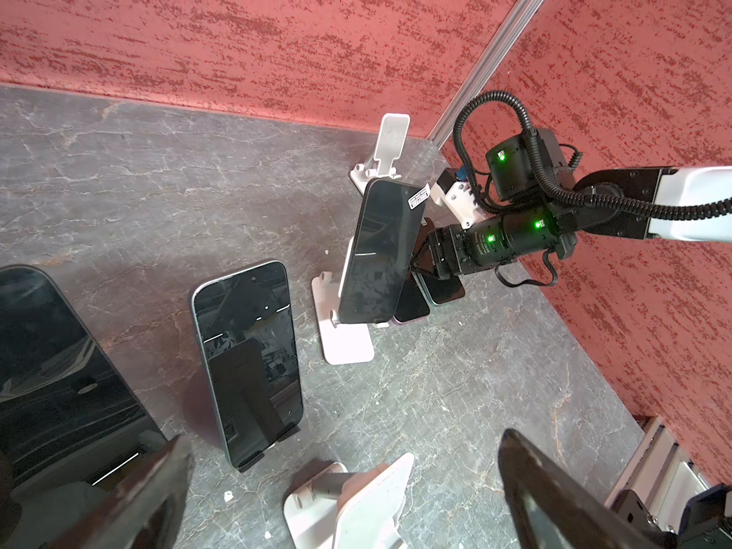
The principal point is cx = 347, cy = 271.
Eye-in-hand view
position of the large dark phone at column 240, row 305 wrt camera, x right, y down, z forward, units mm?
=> (-72, 22, 212)
